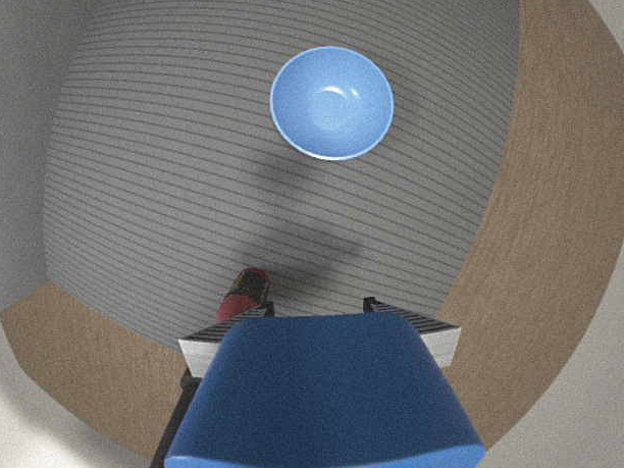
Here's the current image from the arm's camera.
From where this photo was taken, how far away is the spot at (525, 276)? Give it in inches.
Approximately 56.8 inches.
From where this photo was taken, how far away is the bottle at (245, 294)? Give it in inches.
Approximately 10.5 inches.
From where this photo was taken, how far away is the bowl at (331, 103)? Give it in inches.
Approximately 11.3 inches.
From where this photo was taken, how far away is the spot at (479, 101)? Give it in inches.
Approximately 11.3 inches.
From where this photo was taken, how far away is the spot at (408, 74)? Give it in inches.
Approximately 11.0 inches.
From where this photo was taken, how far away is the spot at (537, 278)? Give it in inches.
Approximately 57.4 inches.
